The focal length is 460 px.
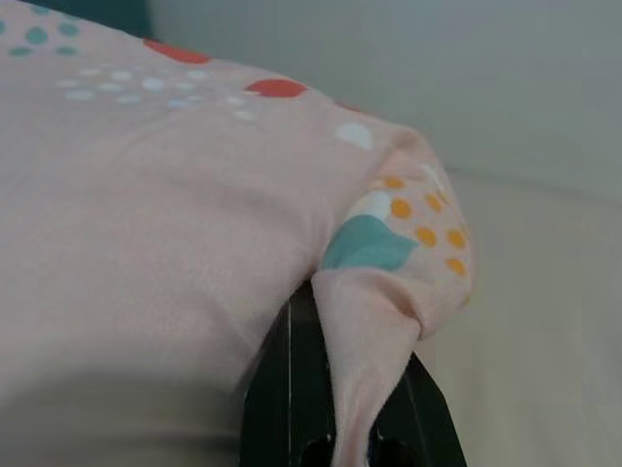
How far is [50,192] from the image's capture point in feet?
0.30

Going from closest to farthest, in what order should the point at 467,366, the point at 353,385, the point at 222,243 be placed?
the point at 353,385, the point at 222,243, the point at 467,366

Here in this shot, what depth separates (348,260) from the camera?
0.09 m

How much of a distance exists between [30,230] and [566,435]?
531mm

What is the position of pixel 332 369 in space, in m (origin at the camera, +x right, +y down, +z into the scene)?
(0.003, 0.020, 0.070)

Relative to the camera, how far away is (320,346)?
74mm

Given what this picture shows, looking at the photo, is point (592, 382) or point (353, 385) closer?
point (353, 385)

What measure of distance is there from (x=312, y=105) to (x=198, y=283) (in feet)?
0.25

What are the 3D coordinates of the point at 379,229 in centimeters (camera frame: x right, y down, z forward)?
(1.5, -0.1, 10.3)

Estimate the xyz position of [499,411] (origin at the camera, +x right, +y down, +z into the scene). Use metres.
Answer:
(0.192, 0.182, 0.485)

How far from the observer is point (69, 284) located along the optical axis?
80 millimetres

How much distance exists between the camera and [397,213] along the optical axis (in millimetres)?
110

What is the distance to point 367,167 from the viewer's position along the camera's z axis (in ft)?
0.40

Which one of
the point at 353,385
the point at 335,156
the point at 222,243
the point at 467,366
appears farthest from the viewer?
the point at 467,366

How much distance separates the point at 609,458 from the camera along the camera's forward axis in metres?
0.46

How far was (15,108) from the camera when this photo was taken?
118 mm

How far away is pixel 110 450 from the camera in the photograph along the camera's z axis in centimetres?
7.3

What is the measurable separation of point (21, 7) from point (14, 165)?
106 millimetres

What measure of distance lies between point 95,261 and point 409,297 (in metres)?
0.06

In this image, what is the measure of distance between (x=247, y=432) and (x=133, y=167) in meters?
0.07

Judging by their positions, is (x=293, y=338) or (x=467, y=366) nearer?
(x=293, y=338)

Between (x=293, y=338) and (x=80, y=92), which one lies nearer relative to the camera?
(x=293, y=338)

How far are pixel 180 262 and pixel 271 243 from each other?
0.02 metres
